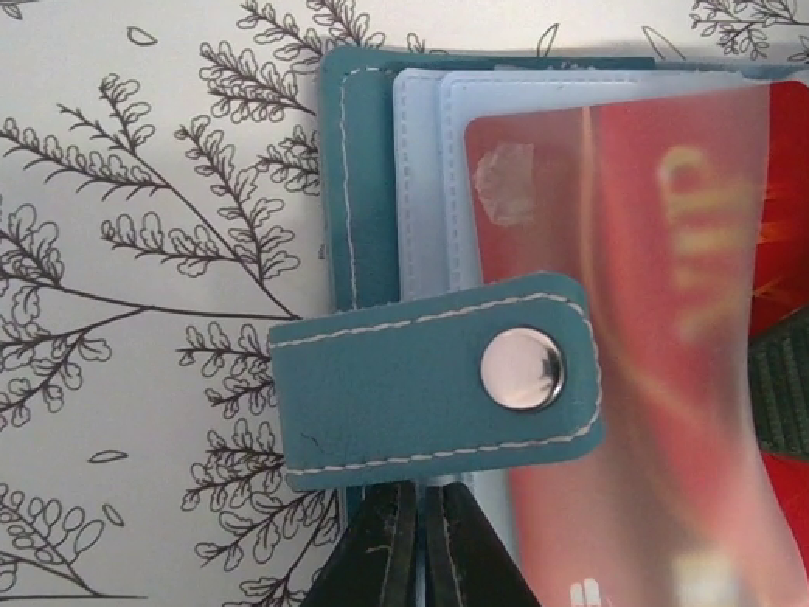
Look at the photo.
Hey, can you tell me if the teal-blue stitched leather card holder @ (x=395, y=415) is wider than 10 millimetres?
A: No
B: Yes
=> B
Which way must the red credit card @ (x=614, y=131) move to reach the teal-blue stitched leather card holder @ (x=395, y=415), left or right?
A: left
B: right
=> A
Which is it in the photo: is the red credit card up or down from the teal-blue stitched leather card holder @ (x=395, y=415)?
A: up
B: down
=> A
